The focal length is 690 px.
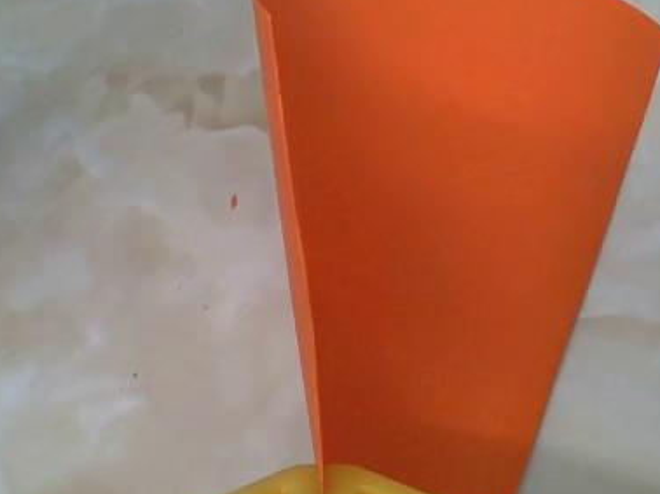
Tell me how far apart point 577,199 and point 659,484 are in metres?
0.06

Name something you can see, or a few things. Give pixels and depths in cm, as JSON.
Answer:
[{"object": "paper plane", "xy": [444, 217], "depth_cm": 14.7}]

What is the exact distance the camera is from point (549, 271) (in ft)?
0.44

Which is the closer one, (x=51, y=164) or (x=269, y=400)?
(x=269, y=400)

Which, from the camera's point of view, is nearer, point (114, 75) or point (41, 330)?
point (41, 330)

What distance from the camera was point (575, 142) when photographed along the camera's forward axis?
0.489ft

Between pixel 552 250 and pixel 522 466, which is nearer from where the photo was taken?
pixel 522 466

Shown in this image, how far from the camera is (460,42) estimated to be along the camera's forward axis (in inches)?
6.95

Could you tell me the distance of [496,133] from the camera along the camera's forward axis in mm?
156

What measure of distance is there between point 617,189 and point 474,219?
0.03 meters

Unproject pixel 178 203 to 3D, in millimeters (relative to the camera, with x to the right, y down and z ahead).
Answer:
(-38, -11, 174)

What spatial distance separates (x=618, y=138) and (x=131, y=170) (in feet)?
0.40

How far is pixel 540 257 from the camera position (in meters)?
0.14

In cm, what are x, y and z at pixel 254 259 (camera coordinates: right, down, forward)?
(-1.7, 0.3, 15.8)

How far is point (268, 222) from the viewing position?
163 mm

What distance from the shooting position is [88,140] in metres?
0.20

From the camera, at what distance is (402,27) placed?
18.7 centimetres

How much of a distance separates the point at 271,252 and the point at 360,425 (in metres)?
0.05
